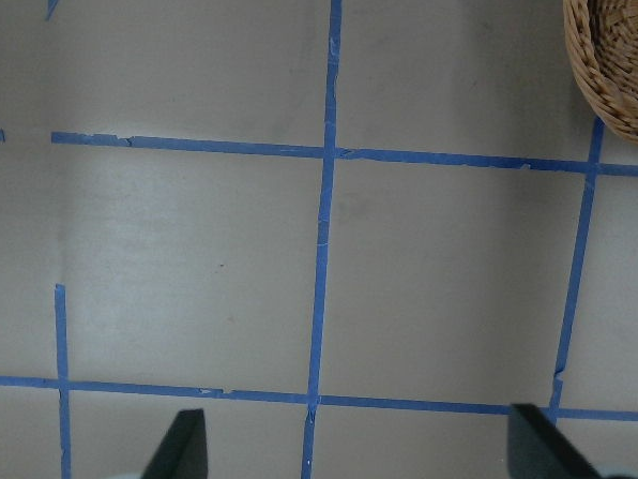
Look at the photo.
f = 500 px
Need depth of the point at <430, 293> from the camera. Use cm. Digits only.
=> 46.5
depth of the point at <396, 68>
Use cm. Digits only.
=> 42.9
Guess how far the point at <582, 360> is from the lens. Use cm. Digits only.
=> 47.6
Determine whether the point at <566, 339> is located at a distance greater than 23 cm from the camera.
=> Yes.
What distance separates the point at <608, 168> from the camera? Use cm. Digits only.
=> 44.3
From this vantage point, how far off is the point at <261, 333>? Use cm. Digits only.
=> 47.4
